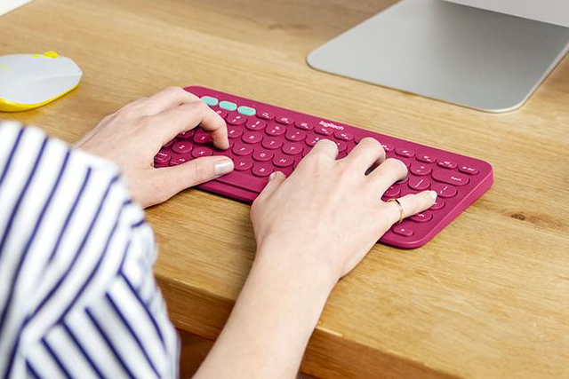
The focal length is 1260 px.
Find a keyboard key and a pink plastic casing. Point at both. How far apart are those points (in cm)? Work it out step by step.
Keyboard key: pixel (450, 177), depth ≈ 103.8 cm
Pink plastic casing: pixel (395, 147), depth ≈ 107.6 cm
Difference across the image ≈ 4.9 cm
Depth difference = 107.6 − 103.8 = 3.8 cm
Distance = √(difference across the image² + depth difference²) = √(4.9² + 3.8²) = 6.2 cm
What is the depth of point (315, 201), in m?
0.976
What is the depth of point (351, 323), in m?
0.916
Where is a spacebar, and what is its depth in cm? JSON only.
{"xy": [244, 181], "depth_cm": 104.1}
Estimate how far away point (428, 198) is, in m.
1.004
